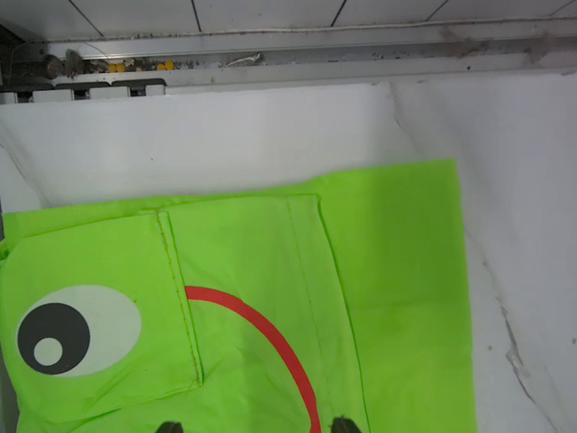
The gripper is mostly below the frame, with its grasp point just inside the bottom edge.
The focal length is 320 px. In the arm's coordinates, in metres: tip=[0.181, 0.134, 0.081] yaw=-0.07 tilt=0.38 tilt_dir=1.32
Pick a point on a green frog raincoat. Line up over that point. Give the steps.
Green frog raincoat: at (245, 311)
Spot straight below the gripper: (233, 344)
Gap right in the image ~ 0.007 m
Gap up in the image ~ 0.017 m
Image right, in the arm's axes = (cos(yaw), sin(yaw)) = (cos(-0.07), sin(-0.07)) = (0.998, -0.070)
Image up, in the arm's axes = (-sin(yaw), cos(yaw)) = (0.070, 0.998)
Move = gap right * image right + gap up * image up = 0.007 * (0.998, -0.070) + 0.017 * (0.070, 0.998) = (0.008, 0.016) m
Goal = tip + move = (0.181, 0.134) + (0.008, 0.016) = (0.189, 0.150) m
Distance to move = sqrt(0.008**2 + 0.016**2) = 0.018 m
Lined up before moving (within 0.02 m)? 0.018 < 0.02, so yes
